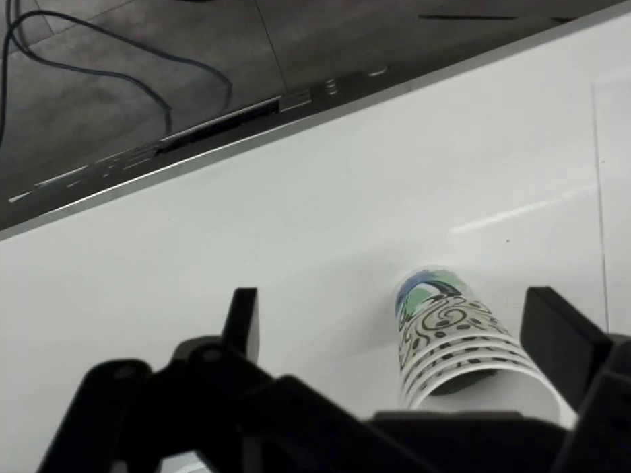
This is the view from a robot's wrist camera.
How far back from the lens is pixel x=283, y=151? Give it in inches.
13.9 inches.
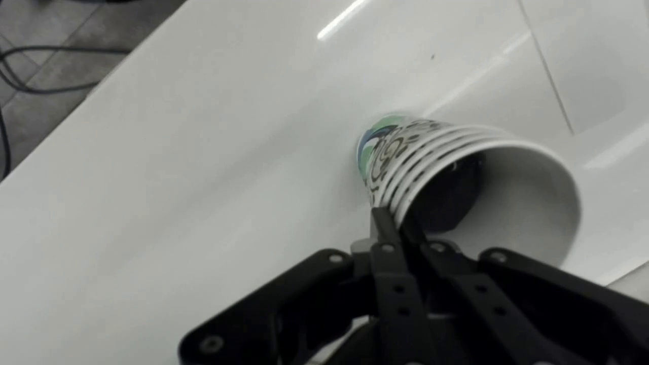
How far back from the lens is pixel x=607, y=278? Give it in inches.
15.1 inches.
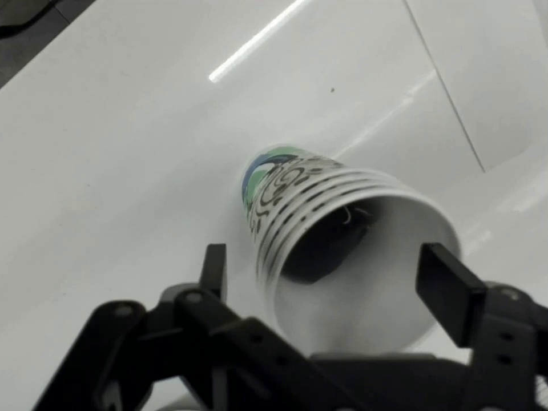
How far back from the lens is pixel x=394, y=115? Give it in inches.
11.8 inches.
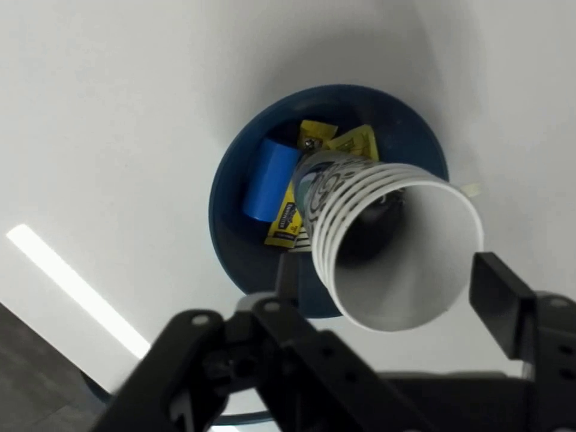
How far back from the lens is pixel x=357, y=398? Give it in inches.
3.1 inches.
